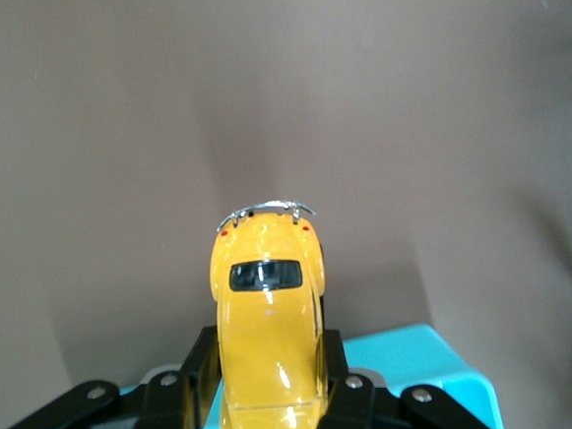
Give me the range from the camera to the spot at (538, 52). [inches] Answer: approximately 11.2 in
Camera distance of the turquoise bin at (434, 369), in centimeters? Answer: approximately 23.7 cm
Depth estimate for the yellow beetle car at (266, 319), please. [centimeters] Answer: approximately 14.2 cm
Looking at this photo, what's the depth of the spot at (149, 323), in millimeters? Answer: approximately 344 mm
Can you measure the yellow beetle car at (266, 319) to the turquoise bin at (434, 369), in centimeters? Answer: approximately 15.1 cm
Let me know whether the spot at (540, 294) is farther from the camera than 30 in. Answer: nope
